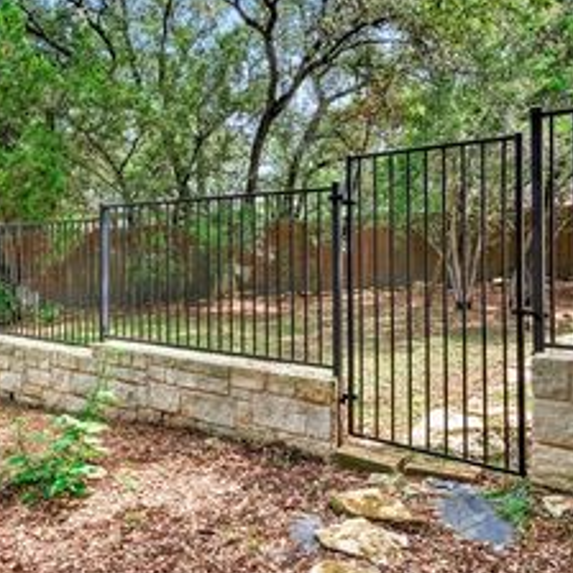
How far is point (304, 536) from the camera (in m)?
3.086
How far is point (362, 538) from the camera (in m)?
2.913
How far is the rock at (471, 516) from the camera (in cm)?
304.5
